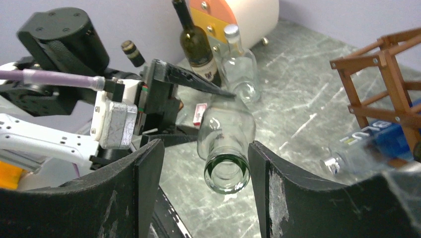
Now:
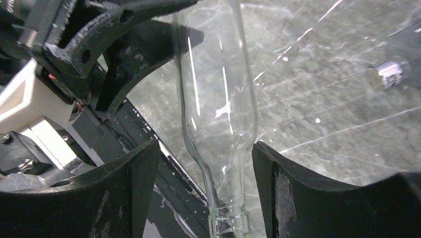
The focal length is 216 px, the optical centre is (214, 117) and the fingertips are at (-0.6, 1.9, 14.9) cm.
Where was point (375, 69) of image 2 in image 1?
[323, 161]
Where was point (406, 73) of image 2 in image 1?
[341, 165]
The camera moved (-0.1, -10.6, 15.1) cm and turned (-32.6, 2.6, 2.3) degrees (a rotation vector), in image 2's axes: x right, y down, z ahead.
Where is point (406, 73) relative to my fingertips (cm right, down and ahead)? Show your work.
Match in image 1: (341, 165)
Lens distortion: small
Corrected for the turn = (341, 165) rotated by (32.6, -2.6, -2.3) degrees = (333, 33)
Shift in x = 333 − 406 = -73 px
Pixels from centre = 333 − 214 = 119 px
Depth = (focal length × move right − pixels from centre × move ahead) / shift = (216 × (-0.1) − 119 × 15.1) / (-73) = (-21.6 − 1796.9) / (-73) = -1818.5 / (-73) = 24.9 cm
Right of the camera ≈ 22.4 cm
Down from the camera ≈ -5.2 cm
From the fingertips = (right, down, depth) − fingertips = (22.4, -5.2, 24.9) − (-0.6, 1.9, 14.9) = (23.0, -7.1, 10.0) cm
Would closing now pinch that exact spot? no
